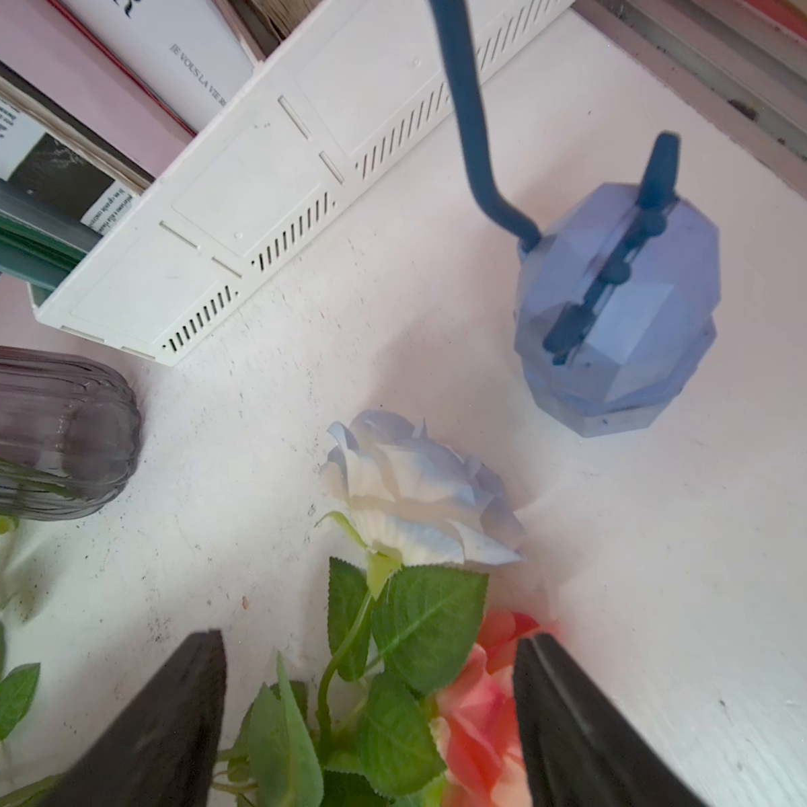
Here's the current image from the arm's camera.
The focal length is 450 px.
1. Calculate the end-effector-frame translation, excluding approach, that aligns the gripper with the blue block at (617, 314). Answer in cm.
right: 5.9 centimetres / up: 5.6 centimetres
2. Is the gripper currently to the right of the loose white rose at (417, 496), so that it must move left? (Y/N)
N
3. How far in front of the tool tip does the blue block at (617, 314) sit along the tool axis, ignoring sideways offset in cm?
4.8 centimetres
